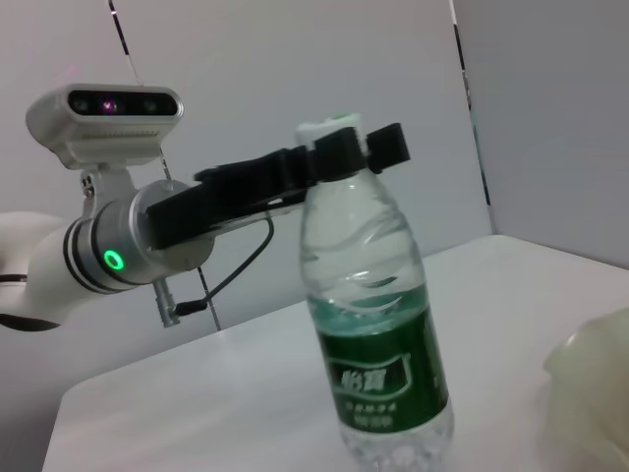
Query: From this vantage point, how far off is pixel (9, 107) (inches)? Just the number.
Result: 26.4
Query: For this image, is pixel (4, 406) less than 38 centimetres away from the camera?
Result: No.
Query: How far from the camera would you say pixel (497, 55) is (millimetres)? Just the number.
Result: 713
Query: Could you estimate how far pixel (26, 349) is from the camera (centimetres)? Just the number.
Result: 72.4
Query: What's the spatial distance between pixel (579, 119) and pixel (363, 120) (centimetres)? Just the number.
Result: 26.2
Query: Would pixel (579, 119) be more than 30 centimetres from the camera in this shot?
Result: Yes.
